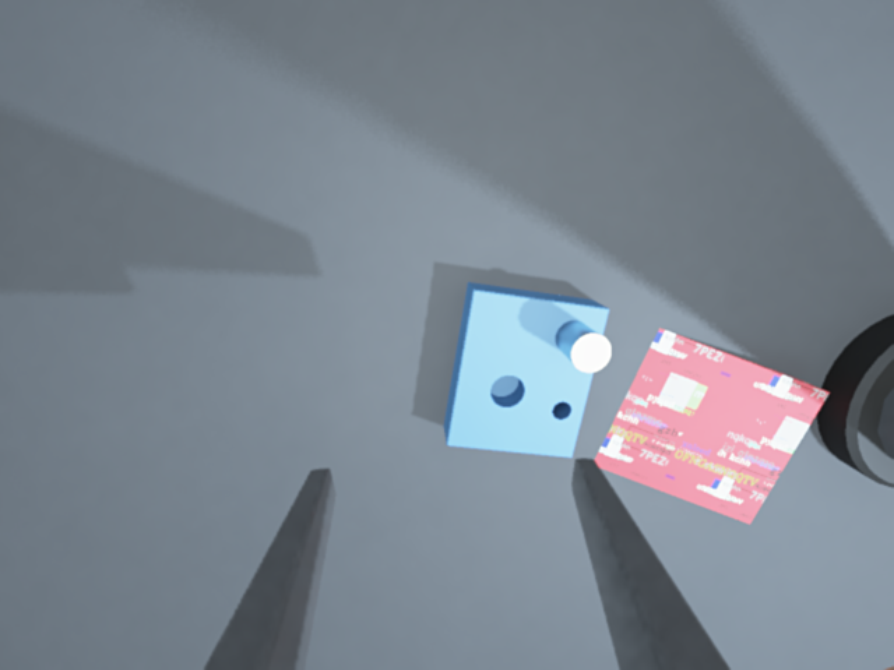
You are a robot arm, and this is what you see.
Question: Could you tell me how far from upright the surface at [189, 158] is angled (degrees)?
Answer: 90

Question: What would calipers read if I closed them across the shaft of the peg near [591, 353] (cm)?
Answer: 1.5

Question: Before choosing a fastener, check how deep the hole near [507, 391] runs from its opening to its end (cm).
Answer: 1.2

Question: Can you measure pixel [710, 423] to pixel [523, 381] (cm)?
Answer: 10.1

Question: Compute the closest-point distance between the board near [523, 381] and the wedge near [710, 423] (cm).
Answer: 2.3

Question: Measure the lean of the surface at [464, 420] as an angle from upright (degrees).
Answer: 90

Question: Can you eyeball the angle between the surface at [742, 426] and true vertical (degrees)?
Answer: 80

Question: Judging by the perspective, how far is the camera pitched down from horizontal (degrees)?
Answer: 73

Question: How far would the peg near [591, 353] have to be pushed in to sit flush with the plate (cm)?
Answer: 2.1

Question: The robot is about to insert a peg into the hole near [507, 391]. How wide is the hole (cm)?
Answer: 1.5

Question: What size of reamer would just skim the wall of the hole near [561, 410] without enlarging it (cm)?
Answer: 0.9

